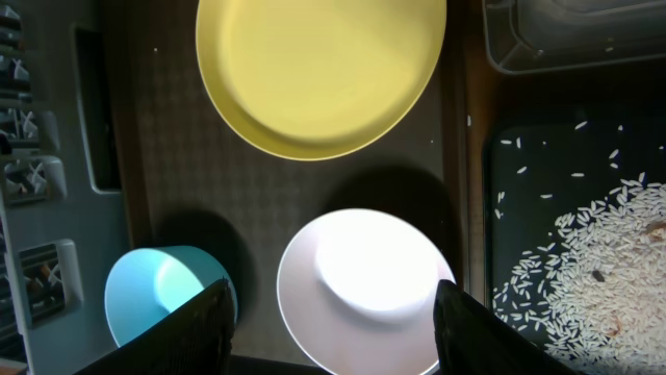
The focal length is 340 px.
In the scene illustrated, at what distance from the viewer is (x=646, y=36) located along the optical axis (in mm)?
192

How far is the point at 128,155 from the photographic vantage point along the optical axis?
0.317 m

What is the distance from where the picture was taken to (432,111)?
233 mm

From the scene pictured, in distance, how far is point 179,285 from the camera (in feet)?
1.057

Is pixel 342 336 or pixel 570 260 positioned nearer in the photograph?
pixel 570 260

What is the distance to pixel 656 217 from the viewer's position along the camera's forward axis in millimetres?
200

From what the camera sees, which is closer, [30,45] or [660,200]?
[660,200]

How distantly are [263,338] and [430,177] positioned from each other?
202 mm

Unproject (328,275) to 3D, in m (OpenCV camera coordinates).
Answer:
(-0.001, 0.072, 0.270)

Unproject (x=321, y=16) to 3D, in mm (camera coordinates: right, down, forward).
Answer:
(-6, -125, 248)

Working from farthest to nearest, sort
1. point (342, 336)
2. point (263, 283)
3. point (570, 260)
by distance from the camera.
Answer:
point (263, 283)
point (342, 336)
point (570, 260)

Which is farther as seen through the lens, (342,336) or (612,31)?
(342,336)

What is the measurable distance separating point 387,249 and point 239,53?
7.61 inches

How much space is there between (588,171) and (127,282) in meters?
0.369

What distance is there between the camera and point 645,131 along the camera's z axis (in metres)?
0.198

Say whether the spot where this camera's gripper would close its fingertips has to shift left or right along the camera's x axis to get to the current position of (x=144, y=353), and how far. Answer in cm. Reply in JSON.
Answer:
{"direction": "left", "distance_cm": 3.2}

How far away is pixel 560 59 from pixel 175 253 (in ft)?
1.007

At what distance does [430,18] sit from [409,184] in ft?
0.366

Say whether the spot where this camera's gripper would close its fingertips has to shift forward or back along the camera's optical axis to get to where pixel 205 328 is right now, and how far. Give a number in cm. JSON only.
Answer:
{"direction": "back", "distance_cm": 2.2}

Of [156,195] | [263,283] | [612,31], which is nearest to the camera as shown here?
[612,31]

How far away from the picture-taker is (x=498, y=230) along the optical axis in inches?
9.04

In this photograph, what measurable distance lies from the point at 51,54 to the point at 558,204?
398 mm

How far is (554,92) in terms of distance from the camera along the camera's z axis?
0.210 m

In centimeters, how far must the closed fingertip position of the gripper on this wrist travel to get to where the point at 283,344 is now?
22.9

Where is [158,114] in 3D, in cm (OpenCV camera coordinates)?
(-15.6, -6.5, 30.7)

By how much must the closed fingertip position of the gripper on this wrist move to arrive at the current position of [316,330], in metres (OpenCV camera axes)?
(-0.009, 0.072, 0.153)

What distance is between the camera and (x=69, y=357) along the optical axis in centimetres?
28.0
